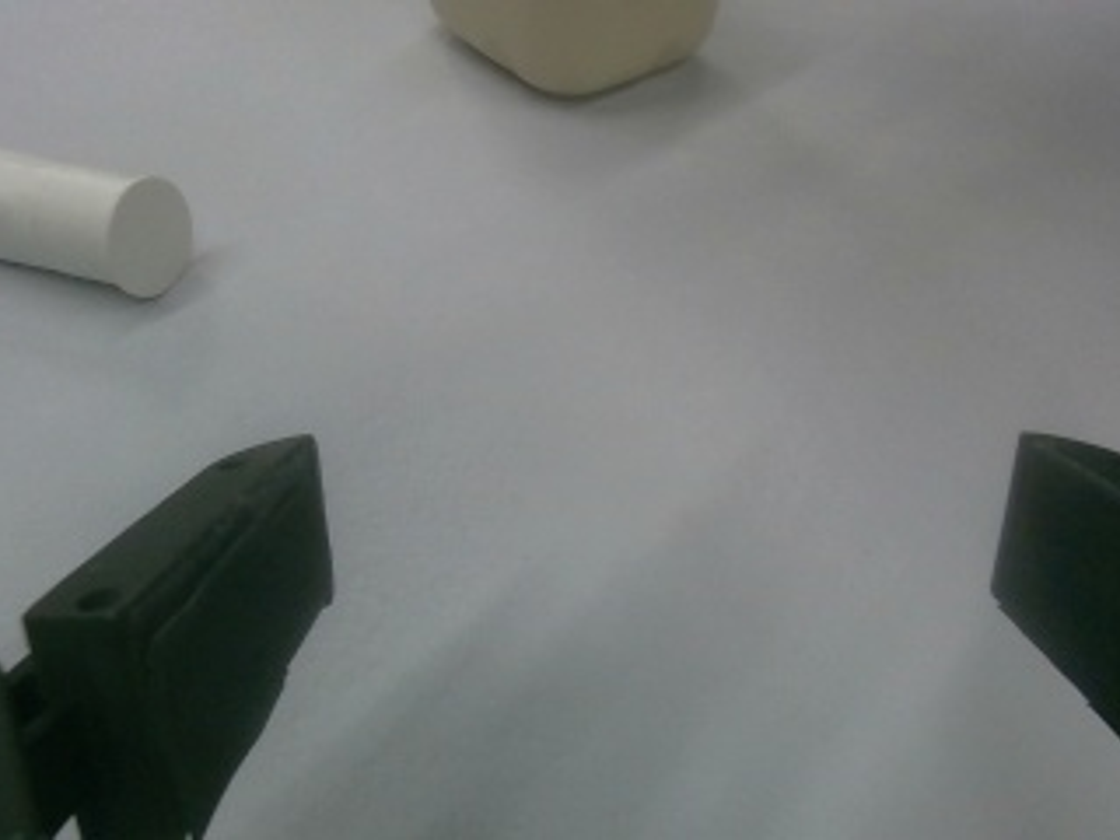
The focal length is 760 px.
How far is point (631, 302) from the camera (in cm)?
18.8
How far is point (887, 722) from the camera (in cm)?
12.9
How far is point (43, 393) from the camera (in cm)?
15.3
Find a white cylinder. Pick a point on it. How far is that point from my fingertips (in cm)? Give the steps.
Where the fingertips would meet: pixel (658, 463), depth ≈ 11.2 cm
White cylinder: pixel (15, 208), depth ≈ 15.8 cm
Ahead = object depth - fingertip depth = 15.8 - 11.2 = 4.6 cm
Right of the fingertips ≈ -13.1 cm
Down from the fingertips ≈ -5.1 cm
Straight-line distance = √(ahead² + right² + down²) = √(4.6² + (-13.1)² + (-5.1)²) = 14.8 cm
